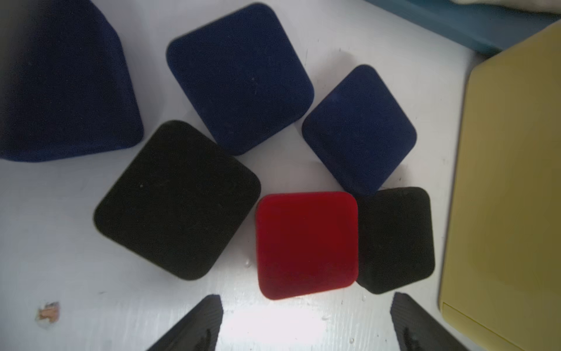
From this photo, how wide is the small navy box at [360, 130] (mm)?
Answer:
64 millimetres.
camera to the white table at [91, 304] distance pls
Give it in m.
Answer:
0.105 metres.
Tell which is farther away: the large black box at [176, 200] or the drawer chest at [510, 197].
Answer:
The drawer chest.
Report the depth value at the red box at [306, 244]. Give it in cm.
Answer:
11.5 centimetres.
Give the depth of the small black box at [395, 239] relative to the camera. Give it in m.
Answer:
0.138 metres.
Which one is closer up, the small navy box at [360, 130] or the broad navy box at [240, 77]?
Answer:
The broad navy box.
